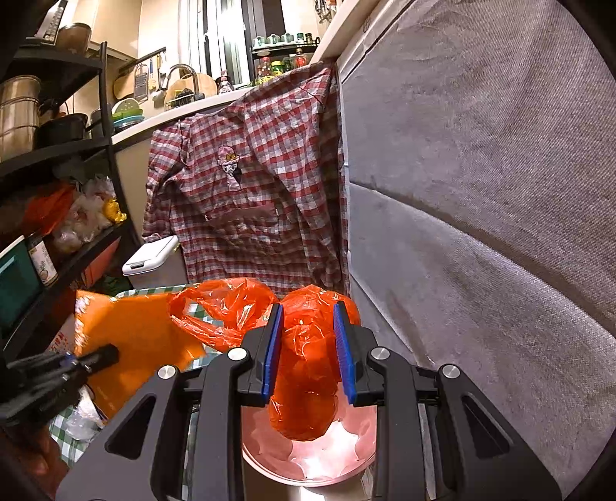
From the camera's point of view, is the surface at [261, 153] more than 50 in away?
no
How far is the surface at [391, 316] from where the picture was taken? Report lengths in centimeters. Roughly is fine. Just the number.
33
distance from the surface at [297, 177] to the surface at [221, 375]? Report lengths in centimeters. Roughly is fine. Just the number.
50
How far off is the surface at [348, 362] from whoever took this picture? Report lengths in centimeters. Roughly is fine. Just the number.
8
